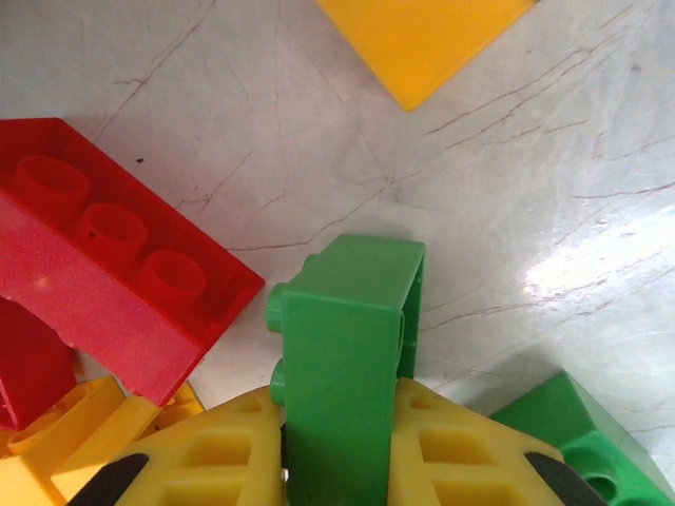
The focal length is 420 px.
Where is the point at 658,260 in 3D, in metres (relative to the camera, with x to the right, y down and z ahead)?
(0.067, 0.001, 0.083)

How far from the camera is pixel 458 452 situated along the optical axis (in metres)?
0.071

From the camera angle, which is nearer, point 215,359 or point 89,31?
point 89,31

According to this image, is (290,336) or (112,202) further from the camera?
(112,202)

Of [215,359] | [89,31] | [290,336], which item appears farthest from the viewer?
[215,359]

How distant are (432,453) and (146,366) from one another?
5.3 centimetres

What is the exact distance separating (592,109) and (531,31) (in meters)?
0.018

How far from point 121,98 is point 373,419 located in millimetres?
87

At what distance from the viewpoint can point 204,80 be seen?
89 mm

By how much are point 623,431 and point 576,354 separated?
0.021m

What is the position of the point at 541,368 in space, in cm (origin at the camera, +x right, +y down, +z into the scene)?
(4.9, 2.7, 9.6)

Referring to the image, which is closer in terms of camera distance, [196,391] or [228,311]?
[228,311]

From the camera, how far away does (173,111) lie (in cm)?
9.2

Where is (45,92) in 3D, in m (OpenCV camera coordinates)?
(-0.067, -0.038, 0.097)

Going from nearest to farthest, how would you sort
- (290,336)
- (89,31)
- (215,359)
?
1. (290,336)
2. (89,31)
3. (215,359)

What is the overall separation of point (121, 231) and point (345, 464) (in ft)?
0.210

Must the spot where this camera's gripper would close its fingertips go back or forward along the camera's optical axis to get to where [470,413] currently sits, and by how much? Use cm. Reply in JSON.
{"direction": "back", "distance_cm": 1.7}

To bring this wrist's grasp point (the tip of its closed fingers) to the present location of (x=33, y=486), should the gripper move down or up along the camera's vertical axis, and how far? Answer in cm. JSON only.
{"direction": "down", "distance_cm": 1.9}

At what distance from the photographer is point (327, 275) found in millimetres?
73

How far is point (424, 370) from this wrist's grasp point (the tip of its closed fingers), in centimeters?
2.5

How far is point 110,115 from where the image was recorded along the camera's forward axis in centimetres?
9.5

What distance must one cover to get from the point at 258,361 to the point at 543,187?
0.263 feet

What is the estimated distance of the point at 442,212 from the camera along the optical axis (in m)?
0.088

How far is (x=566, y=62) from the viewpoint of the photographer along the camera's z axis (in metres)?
0.075

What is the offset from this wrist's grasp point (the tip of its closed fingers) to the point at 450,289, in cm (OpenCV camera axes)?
(2.6, -2.7, 0.1)

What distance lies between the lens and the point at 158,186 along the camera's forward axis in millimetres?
99

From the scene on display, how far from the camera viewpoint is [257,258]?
101 mm
